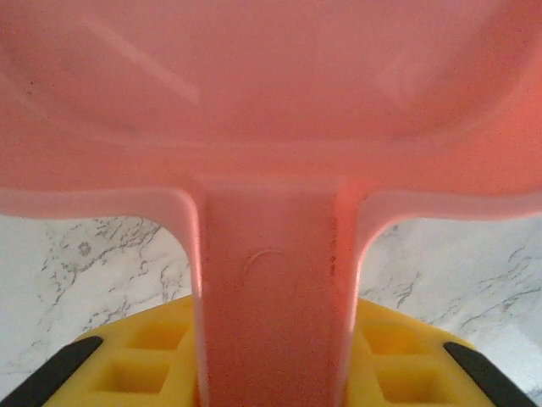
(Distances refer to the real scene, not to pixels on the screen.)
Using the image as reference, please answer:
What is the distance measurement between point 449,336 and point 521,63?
6.0cm

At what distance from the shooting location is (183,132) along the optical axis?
82 mm

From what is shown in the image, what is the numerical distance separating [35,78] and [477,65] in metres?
0.102

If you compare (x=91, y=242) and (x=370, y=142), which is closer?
(x=370, y=142)

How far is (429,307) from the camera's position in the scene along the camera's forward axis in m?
0.125

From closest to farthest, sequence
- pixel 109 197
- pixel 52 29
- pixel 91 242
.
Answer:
pixel 109 197 < pixel 52 29 < pixel 91 242

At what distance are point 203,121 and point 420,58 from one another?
0.179ft

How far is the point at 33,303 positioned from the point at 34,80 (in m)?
0.087

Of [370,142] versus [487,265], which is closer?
[370,142]

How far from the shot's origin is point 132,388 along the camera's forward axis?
6.0 centimetres

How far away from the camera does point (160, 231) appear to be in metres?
0.108

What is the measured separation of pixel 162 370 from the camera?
0.192 ft

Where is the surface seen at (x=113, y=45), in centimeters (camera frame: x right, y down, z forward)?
(-3.7, -3.7, 7.7)

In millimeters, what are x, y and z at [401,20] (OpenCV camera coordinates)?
(31, -42, 76)

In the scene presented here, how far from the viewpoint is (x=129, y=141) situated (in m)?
0.078

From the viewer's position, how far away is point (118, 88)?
7.9 centimetres

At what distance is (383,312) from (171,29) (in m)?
0.082

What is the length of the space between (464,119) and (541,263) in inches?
3.00

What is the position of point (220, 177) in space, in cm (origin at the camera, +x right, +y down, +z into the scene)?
(-0.8, -0.4, 5.4)

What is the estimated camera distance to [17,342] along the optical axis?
0.131 meters

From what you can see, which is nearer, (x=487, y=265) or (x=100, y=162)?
(x=100, y=162)

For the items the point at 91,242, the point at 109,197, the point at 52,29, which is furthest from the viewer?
the point at 91,242

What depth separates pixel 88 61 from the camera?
0.078 metres
